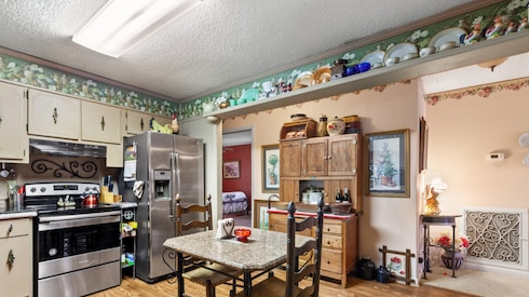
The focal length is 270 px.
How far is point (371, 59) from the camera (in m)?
2.330
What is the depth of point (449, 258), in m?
3.599
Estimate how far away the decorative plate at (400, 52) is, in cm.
221.9
